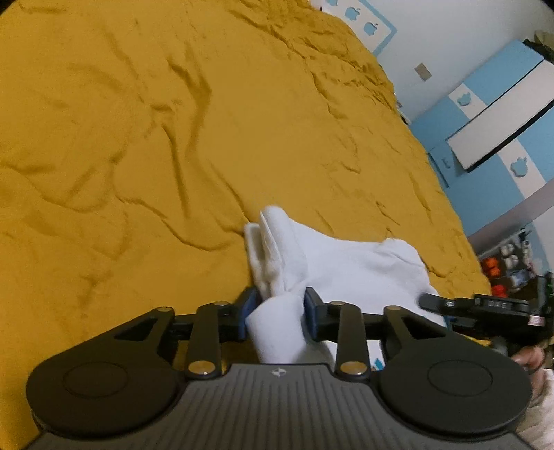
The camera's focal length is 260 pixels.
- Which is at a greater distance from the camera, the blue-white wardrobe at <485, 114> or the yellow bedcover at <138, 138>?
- the blue-white wardrobe
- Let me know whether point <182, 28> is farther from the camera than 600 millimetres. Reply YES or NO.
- NO
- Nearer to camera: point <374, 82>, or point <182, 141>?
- point <182, 141>
